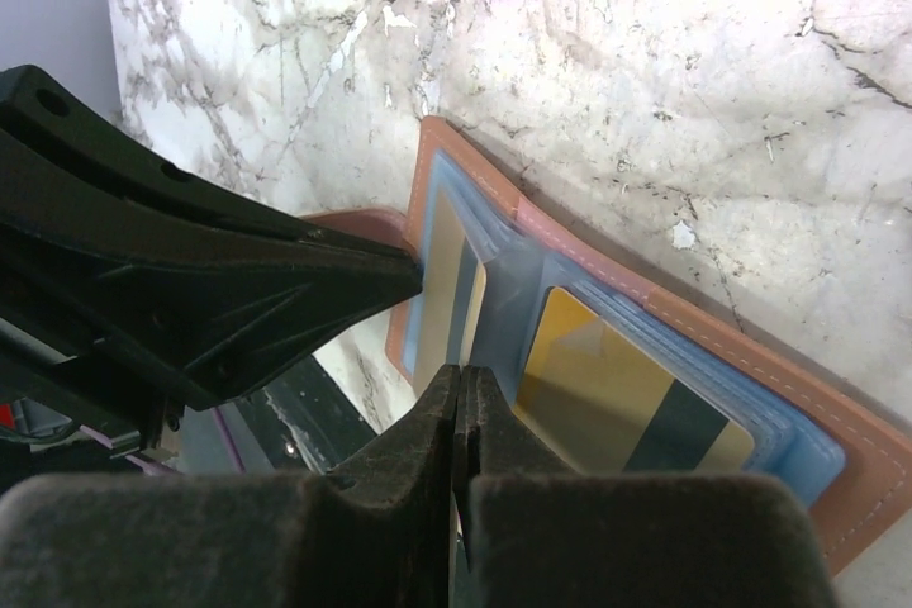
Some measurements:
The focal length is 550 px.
Estimate the straight-line distance from the gripper tips to the card at (603, 404). (Unit: inches)
1.5
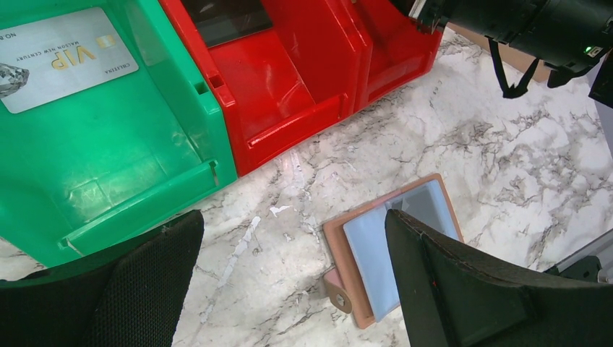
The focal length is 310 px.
Estimate the straight-line distance from the gripper tips to the yellow-gold credit card. (Unit: inches)
8.3
